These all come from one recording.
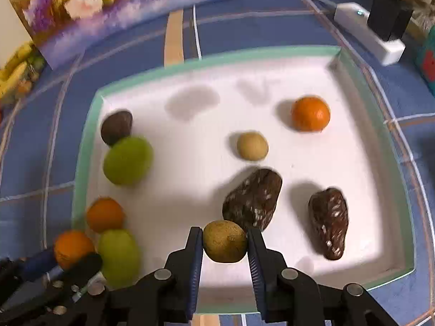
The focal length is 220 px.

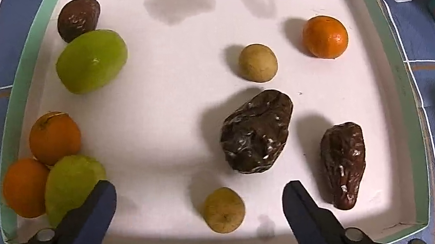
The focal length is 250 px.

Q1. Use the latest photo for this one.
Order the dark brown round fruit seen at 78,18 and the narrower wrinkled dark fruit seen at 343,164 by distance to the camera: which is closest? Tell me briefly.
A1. The narrower wrinkled dark fruit.

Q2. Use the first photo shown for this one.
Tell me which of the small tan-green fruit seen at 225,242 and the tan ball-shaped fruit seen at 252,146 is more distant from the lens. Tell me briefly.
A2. The tan ball-shaped fruit lies farther out.

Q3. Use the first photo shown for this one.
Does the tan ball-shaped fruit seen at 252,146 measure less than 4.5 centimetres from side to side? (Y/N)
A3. Y.

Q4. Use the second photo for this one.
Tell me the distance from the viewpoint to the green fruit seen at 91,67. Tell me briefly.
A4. Roughly 14.4 centimetres from the viewpoint.

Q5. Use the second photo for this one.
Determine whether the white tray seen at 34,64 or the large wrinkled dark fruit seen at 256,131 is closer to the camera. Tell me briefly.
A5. Going with the large wrinkled dark fruit.

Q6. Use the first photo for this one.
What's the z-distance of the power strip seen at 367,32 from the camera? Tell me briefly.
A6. The camera is 19.5 centimetres from the power strip seen at 367,32.

